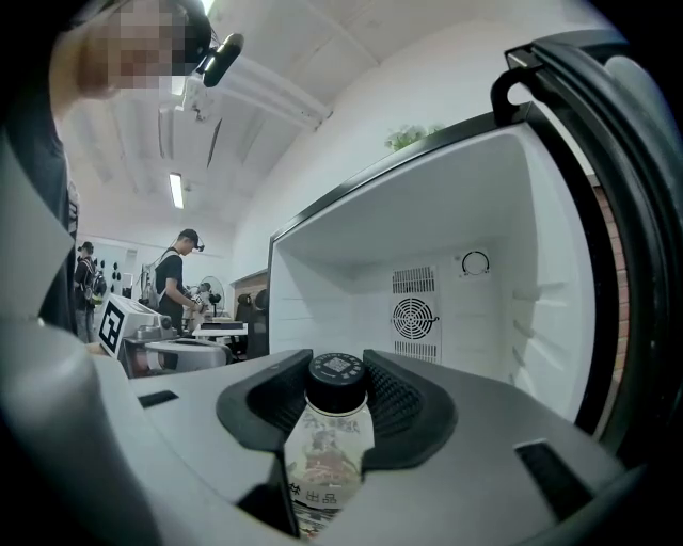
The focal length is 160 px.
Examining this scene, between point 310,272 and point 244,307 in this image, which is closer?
point 310,272

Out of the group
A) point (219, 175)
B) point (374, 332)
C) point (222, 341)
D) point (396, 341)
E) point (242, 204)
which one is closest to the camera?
point (396, 341)

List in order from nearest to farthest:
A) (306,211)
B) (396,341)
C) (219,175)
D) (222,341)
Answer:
(306,211) < (396,341) < (222,341) < (219,175)

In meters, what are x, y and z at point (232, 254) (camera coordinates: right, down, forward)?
(-2.937, -0.428, 3.865)

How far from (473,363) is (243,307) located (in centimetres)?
287.8

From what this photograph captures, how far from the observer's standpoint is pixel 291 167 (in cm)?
172.1

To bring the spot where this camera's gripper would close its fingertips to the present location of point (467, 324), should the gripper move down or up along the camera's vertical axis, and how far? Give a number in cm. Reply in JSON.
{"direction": "down", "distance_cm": 4.4}

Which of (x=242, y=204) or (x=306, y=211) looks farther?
(x=242, y=204)

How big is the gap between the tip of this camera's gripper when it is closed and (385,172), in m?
0.157

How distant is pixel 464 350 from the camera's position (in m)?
0.228

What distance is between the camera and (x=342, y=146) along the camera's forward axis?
1080 millimetres

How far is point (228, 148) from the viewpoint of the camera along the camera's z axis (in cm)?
187.5

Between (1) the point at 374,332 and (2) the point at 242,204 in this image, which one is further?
(2) the point at 242,204

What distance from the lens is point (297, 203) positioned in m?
1.470

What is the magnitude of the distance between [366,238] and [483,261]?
0.212 metres

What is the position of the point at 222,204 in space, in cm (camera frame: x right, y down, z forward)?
(-287.7, -160.9, 324.1)

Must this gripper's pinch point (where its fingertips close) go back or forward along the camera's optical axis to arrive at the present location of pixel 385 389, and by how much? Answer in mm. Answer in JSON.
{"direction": "back", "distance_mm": 36}

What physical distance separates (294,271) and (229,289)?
4349mm

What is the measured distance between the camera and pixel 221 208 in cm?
340.6

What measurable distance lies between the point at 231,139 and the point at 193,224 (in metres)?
2.859

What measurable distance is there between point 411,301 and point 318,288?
205 mm

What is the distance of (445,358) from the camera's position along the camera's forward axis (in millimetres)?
249

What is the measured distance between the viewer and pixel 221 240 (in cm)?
377.3

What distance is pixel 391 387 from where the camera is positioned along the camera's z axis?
67 mm

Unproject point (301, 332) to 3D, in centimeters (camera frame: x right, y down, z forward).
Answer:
(-8.3, 13.1, 32.2)

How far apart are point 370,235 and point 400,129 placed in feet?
1.045

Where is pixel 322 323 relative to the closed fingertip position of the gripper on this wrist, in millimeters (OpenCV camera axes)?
(-35, 72, 255)
